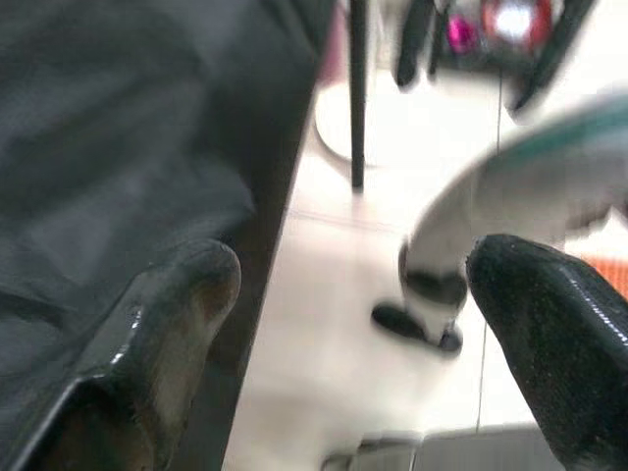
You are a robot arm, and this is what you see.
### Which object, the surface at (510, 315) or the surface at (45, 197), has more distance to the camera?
surface at (45, 197)

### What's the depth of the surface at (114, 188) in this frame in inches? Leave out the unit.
6.2

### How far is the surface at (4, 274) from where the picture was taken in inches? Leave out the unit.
5.2

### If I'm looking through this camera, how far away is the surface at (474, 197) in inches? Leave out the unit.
11.8

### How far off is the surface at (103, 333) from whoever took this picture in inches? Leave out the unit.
2.4

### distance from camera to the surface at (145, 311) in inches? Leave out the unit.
2.5

